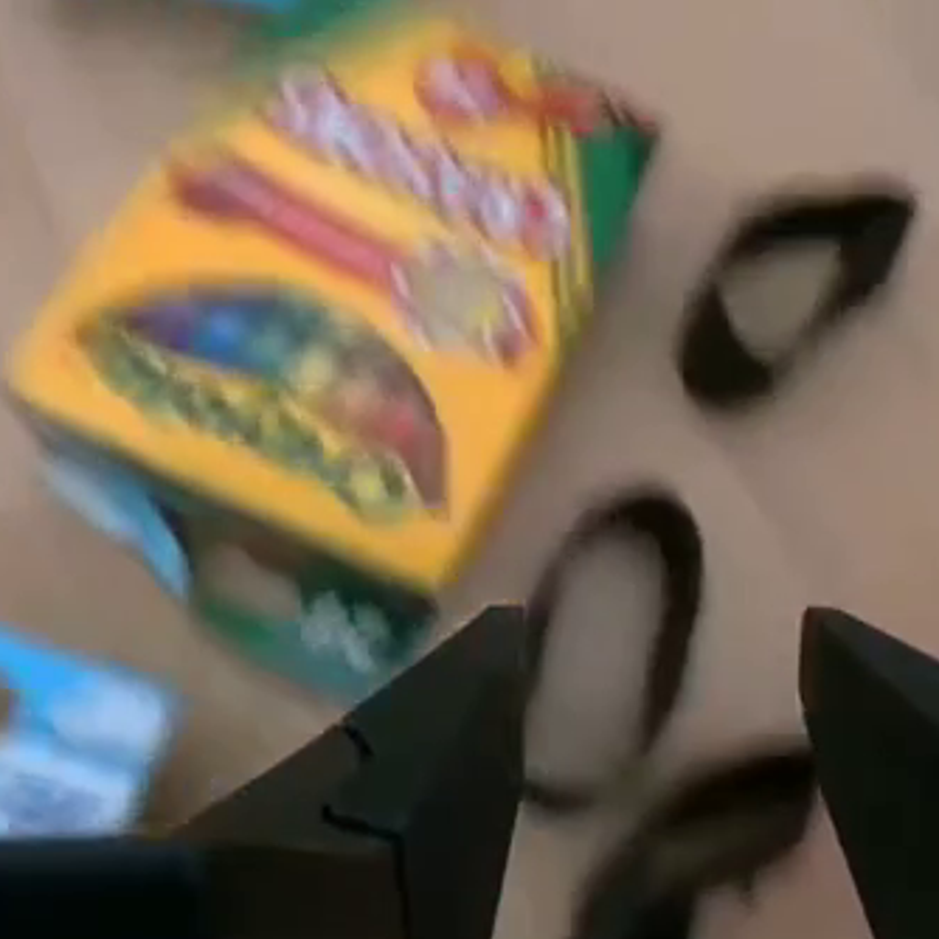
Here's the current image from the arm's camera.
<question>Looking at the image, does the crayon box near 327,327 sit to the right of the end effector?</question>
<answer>no</answer>
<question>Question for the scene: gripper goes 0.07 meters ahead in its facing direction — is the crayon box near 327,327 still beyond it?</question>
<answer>no</answer>
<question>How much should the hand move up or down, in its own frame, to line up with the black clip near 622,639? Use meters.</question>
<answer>down: 0.03 meters</answer>
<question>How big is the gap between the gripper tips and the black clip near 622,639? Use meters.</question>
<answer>0.06 meters</answer>
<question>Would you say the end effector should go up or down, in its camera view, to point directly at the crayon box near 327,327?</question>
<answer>up</answer>
